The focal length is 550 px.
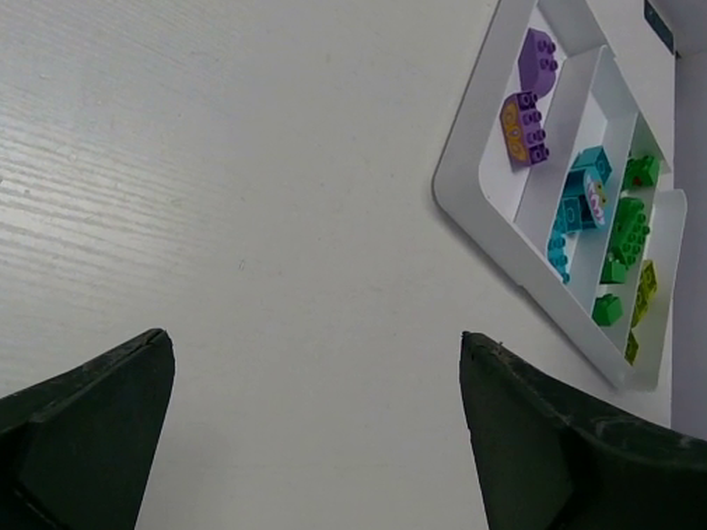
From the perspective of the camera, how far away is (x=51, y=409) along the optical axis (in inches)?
3.43

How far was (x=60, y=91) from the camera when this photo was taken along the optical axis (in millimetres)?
249

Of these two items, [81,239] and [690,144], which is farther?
[690,144]

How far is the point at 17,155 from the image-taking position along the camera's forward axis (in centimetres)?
23.5

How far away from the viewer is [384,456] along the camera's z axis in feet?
1.206

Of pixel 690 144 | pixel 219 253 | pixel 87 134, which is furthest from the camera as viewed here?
pixel 690 144

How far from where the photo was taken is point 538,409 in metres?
0.091

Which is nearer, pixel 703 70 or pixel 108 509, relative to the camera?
pixel 108 509

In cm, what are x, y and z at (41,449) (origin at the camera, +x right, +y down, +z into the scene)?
(-4.8, 2.9, 8.2)

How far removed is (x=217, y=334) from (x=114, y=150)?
0.107 m

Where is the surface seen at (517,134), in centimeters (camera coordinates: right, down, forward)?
(14.0, -11.1, 47.7)

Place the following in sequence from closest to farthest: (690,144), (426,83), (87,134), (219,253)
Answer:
(87,134), (219,253), (426,83), (690,144)

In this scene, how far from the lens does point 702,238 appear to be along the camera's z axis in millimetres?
785

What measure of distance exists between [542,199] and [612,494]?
0.441 metres

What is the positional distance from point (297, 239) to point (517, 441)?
245 millimetres

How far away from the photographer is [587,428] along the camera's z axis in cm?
8.1

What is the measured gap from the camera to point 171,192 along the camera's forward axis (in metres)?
0.281

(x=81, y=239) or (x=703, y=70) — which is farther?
(x=703, y=70)

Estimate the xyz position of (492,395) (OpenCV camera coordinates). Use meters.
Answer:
(0.030, 0.028, 0.118)

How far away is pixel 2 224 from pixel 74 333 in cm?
5.6

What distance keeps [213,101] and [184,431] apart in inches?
6.99

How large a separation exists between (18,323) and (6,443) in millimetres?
184

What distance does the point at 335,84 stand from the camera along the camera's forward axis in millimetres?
362
